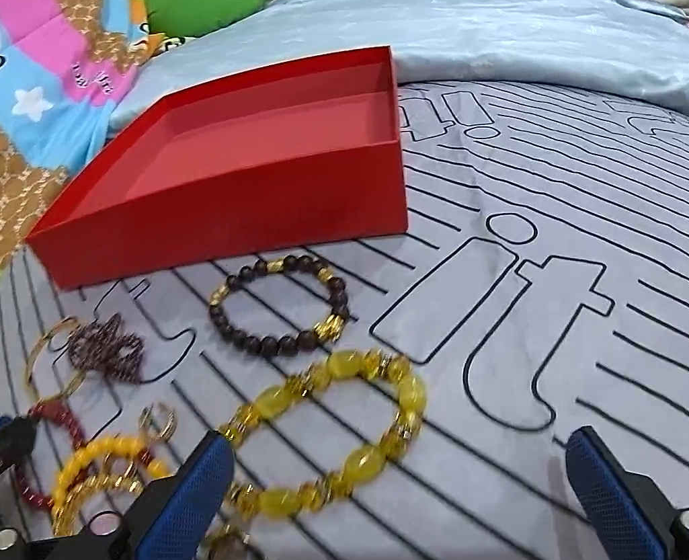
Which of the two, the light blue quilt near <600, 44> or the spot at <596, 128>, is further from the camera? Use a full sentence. For the light blue quilt near <600, 44> versus the spot at <596, 128>, the deeper object is the light blue quilt near <600, 44>.
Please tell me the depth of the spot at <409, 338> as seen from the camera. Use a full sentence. The camera is separated from the spot at <409, 338> by 16.2 cm.
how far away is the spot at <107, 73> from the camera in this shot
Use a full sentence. The spot at <107, 73> appears at a camera distance of 52.5 cm.
